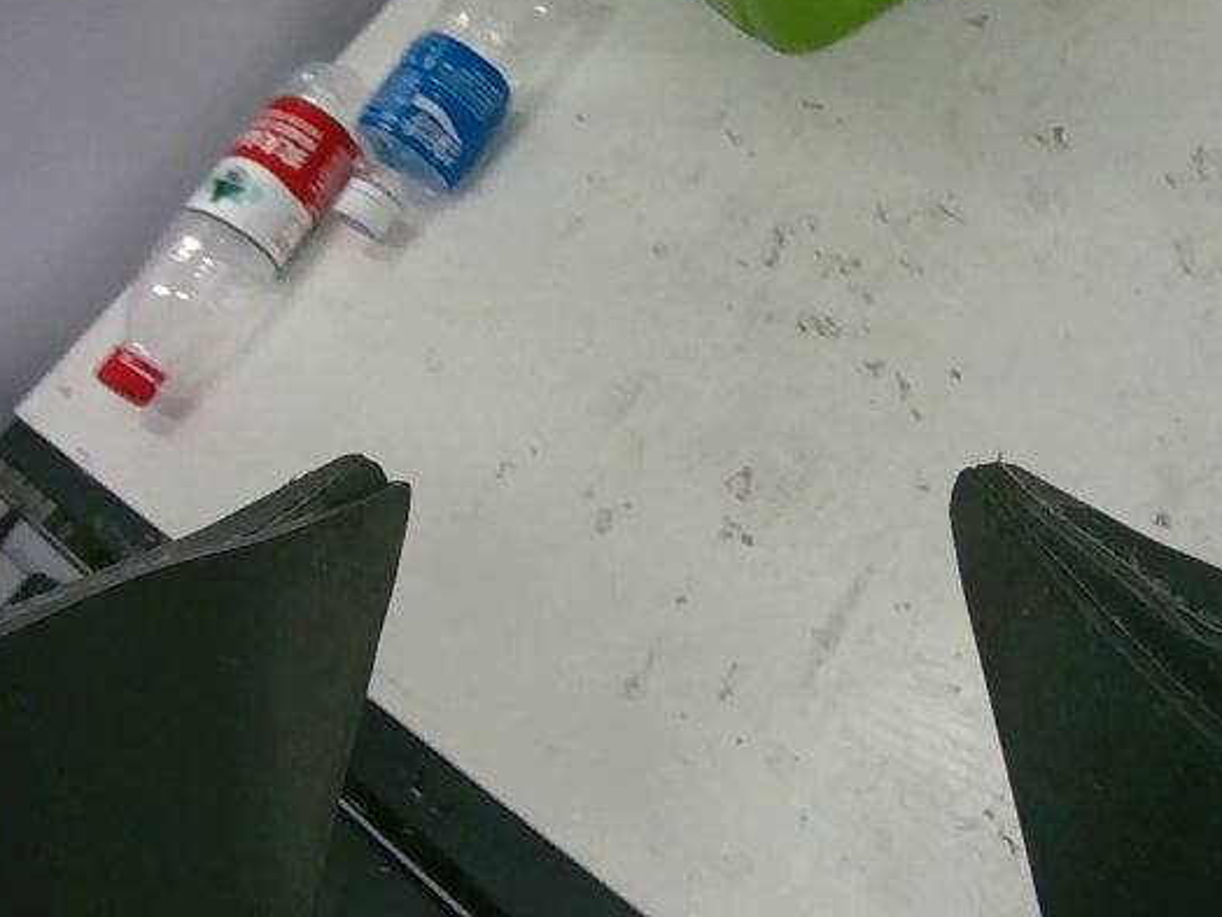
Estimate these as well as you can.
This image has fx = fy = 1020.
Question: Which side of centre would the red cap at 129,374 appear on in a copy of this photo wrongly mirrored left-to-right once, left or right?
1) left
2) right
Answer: 2)

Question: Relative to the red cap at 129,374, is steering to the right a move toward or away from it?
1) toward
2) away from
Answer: 2)

